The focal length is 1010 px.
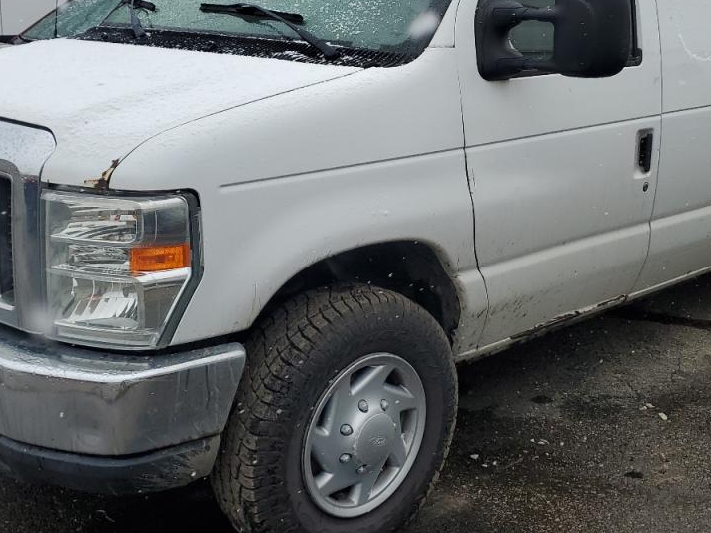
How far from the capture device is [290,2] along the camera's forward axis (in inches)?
129

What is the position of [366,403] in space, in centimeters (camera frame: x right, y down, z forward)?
(4, 40, 299)

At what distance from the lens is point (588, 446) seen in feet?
12.6

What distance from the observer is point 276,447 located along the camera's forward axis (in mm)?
2740

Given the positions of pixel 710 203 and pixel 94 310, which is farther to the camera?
pixel 710 203

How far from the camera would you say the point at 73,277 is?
8.26 feet

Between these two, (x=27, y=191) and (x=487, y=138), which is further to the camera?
(x=487, y=138)

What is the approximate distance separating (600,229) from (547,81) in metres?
0.65

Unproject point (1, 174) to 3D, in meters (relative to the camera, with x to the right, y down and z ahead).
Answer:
(-0.88, -0.23, 2.58)

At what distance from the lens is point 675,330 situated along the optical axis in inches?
201

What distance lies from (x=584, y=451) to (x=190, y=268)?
1.93 metres

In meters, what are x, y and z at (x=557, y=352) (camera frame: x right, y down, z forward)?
(0.96, 0.41, 4.78)

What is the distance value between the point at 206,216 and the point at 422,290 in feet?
3.19

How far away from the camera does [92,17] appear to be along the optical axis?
5.68m

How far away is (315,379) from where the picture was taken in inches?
109

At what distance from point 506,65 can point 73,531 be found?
2001mm

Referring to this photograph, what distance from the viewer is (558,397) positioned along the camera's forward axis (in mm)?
4276

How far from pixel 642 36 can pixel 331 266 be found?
157 centimetres

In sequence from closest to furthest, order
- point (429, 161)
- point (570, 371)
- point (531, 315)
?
point (429, 161)
point (531, 315)
point (570, 371)

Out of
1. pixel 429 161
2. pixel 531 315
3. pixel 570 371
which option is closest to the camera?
pixel 429 161

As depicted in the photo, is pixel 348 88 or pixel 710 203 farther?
pixel 710 203

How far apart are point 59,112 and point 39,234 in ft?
1.11

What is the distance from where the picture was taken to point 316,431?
9.54 feet
